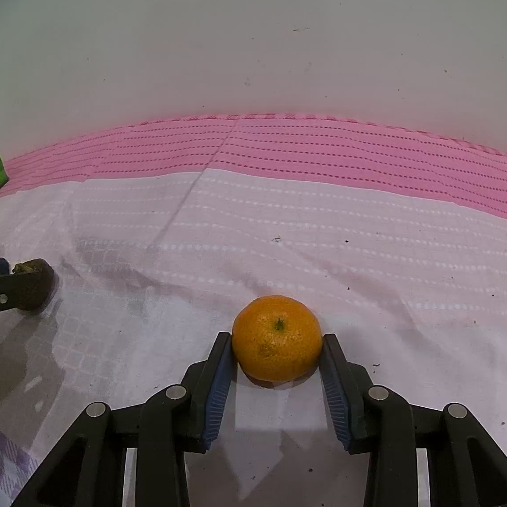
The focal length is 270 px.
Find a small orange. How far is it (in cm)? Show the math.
Position in the image: (277, 341)
Opposite edges: (232, 338), (321, 338)
Size in pixels = 321 - 232 = 89 px
Physical size ≈ 3.6 cm
Distance = focal length × physical size / size in pixels = 270 × 3.6 / 89 = 10.9 cm
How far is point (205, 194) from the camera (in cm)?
20.1
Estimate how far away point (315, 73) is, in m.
0.27
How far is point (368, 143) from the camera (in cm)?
26.3
